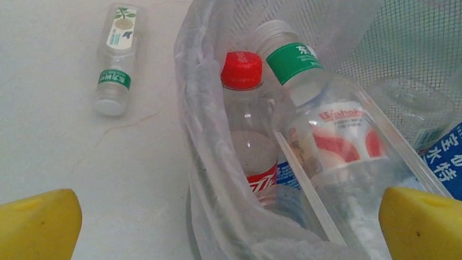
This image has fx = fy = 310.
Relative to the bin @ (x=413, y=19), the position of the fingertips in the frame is lower.
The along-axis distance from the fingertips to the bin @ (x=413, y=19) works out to 18 centimeters.
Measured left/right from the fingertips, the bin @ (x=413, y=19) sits 15 centimeters to the right.
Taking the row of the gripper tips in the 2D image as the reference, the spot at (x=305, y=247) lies below it.
